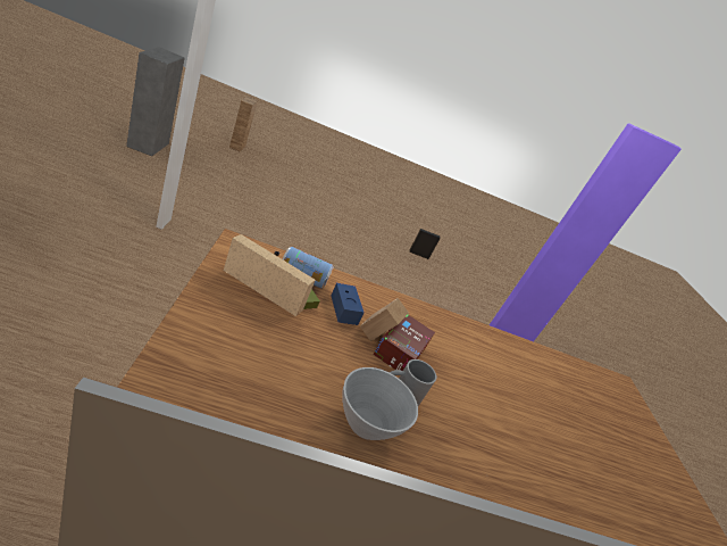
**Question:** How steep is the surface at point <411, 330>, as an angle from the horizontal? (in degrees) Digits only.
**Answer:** 0

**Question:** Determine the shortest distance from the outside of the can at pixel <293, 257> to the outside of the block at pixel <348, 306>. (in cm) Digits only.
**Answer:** 2.3

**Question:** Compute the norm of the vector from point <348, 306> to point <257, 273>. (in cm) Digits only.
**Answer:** 22.3

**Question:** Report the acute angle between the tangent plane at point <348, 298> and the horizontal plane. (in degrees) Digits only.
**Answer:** 3

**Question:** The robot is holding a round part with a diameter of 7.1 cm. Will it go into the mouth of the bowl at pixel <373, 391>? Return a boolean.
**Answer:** true

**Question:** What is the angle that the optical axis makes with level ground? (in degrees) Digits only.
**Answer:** 30

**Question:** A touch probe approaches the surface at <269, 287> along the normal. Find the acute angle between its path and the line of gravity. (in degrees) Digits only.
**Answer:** 90

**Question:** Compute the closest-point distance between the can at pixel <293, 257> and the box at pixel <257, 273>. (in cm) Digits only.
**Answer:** 6.9

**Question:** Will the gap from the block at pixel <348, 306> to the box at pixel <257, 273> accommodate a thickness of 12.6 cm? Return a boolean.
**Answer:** false

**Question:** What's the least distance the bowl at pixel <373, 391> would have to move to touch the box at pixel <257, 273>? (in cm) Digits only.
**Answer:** 22.9

